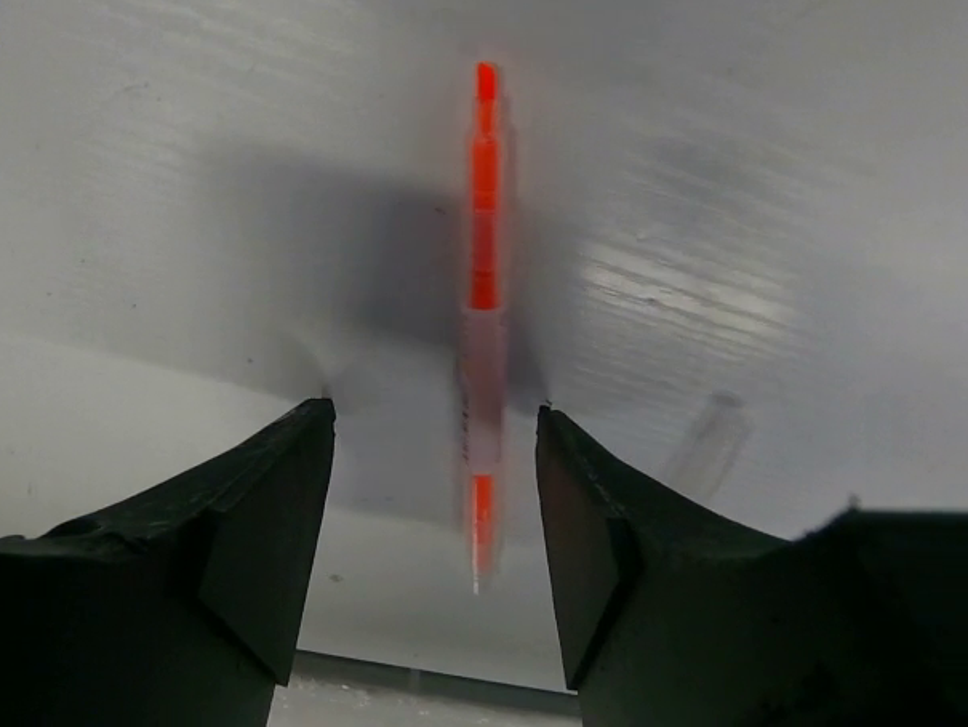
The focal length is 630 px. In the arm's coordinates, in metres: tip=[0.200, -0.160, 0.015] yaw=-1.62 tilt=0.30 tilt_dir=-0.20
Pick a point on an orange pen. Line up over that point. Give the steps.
Orange pen: at (484, 327)
Where the gripper would land: (430, 403)
Gap right in the picture ≈ 0.013 m
Gap up in the picture ≈ 0.023 m
Picture right, in the arm's axes = (cos(yaw), sin(yaw)) = (cos(-1.62), sin(-1.62)) = (-0.049, -0.999)
Picture up, in the arm's axes = (-sin(yaw), cos(yaw)) = (0.999, -0.049)
Move = gap right * picture right + gap up * picture up = 0.013 * (-0.049, -0.999) + 0.023 * (0.999, -0.049) = (0.022, -0.014) m
Goal = tip + move = (0.200, -0.160) + (0.022, -0.014) = (0.222, -0.174) m
Distance to move = sqrt(0.022^2 + (-0.014)^2) = 0.026 m
Lined up before the move (within 0.02 m)? 0.026 >= 0.02, so no
